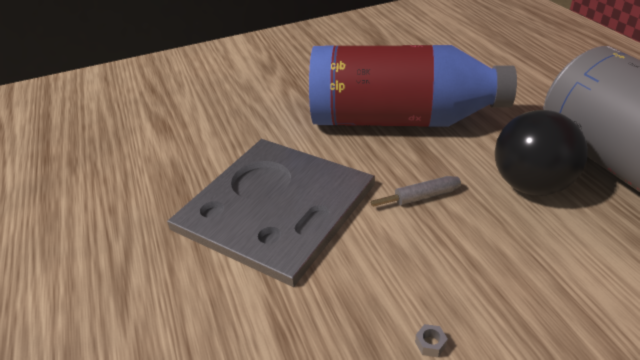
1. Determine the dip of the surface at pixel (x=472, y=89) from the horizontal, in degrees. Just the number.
69
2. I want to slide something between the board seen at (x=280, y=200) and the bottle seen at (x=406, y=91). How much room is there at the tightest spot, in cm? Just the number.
3
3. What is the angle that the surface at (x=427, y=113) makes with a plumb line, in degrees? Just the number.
11
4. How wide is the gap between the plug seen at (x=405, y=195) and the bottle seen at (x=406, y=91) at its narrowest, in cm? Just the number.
5
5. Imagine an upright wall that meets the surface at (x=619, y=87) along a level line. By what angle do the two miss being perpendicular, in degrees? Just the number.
34
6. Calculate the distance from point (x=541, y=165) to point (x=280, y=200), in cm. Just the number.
15
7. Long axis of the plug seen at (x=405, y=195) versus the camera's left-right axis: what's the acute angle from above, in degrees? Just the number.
17
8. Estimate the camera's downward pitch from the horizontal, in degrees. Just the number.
40
